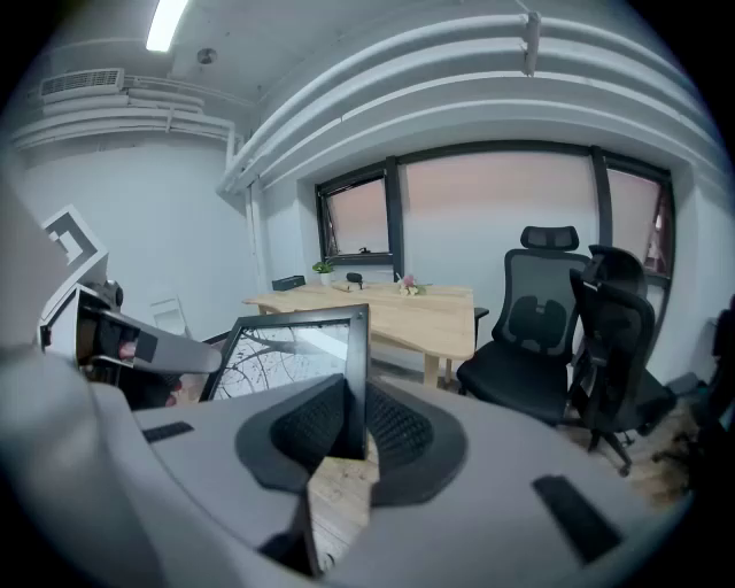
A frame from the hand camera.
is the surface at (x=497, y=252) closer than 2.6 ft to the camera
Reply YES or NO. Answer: NO
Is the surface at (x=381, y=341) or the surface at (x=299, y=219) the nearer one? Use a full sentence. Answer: Between the surface at (x=299, y=219) and the surface at (x=381, y=341), the nearer to the camera turns out to be the surface at (x=381, y=341).
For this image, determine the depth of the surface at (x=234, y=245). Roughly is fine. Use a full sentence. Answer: Seen from the camera, the surface at (x=234, y=245) lies at a depth of 6 ft.
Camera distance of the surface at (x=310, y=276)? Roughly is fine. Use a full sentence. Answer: The camera sees the surface at (x=310, y=276) at a depth of 6 ft.
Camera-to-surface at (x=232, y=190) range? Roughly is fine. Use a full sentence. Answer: The camera is separated from the surface at (x=232, y=190) by 6 ft.
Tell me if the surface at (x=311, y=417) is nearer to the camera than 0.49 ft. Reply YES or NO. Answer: YES
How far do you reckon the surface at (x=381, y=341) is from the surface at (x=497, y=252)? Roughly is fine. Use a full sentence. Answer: distance from the surface at (x=381, y=341) to the surface at (x=497, y=252) is roughly 4 ft
